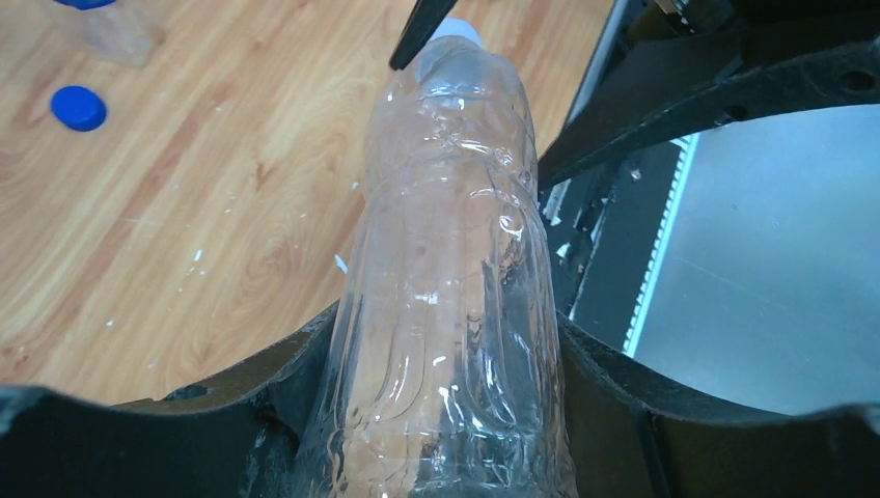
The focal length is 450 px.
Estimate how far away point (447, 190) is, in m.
0.12
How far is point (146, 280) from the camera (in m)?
0.31
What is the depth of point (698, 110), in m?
0.15
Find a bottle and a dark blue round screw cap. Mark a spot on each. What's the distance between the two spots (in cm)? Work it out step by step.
Bottle: at (111, 26), depth ≈ 29.3 cm
Dark blue round screw cap: at (78, 106), depth ≈ 31.2 cm
Difference in the image plane ≈ 6.0 cm
Depth difference = 31.2 - 29.3 = 1.9 cm
Total distance = √(difference in the image plane² + depth difference²) = √(6.0² + 1.9²) = 6.3 cm
